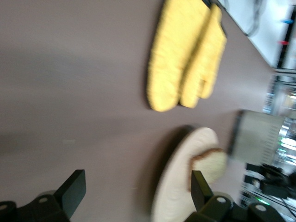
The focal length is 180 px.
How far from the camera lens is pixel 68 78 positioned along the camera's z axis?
215 mm

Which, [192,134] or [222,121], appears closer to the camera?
[192,134]

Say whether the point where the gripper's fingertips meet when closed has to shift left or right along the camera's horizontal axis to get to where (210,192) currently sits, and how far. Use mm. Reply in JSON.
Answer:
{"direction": "right", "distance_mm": 51}

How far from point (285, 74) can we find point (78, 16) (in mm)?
1425

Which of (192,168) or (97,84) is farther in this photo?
(192,168)

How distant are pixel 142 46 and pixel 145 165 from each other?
23.0 centimetres

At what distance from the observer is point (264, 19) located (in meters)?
0.724

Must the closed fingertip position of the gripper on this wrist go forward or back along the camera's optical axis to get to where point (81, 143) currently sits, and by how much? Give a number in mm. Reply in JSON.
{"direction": "forward", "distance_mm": 84}

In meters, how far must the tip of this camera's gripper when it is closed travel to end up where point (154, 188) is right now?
0.280

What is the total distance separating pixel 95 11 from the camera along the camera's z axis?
220mm

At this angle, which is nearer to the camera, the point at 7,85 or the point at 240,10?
the point at 7,85

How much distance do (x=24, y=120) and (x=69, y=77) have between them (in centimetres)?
6.8

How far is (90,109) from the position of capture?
0.808ft

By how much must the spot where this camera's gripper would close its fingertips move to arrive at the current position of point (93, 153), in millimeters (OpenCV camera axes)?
(-74, -2, 103)

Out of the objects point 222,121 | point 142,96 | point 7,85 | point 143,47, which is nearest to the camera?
point 7,85

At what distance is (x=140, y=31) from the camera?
0.280m

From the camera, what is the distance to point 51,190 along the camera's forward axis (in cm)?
23.0

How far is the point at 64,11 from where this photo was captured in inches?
7.67

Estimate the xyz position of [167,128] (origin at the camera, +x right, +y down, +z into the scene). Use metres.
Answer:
(0.040, 0.034, 0.400)

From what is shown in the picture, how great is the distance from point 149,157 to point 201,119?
0.225 meters

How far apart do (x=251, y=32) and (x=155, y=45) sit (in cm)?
55.1

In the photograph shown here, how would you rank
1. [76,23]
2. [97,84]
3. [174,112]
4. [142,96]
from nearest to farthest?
1. [76,23]
2. [97,84]
3. [142,96]
4. [174,112]

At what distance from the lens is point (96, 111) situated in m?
0.254

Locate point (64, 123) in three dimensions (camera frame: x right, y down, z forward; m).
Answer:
(-0.106, 0.014, 0.225)

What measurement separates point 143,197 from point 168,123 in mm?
172

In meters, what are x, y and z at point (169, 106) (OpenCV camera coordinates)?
(0.040, -0.012, 0.354)

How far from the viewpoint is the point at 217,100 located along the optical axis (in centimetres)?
58.0
